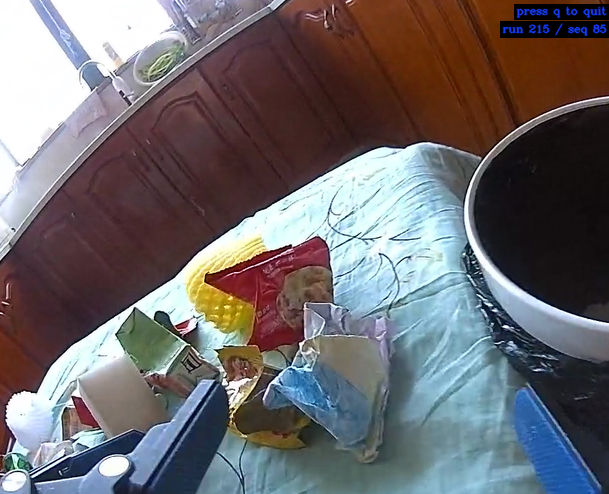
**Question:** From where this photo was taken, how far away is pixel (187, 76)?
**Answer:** 1.38 meters

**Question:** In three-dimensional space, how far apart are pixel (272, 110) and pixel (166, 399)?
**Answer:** 1.40 meters

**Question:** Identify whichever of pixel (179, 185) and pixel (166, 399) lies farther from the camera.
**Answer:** Pixel (179, 185)

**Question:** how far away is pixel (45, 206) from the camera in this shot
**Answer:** 1.37 meters

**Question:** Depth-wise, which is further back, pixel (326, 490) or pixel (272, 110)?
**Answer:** Pixel (272, 110)

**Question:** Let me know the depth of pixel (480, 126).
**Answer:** 0.84 meters

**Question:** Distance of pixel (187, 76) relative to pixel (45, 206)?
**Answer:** 0.76 meters

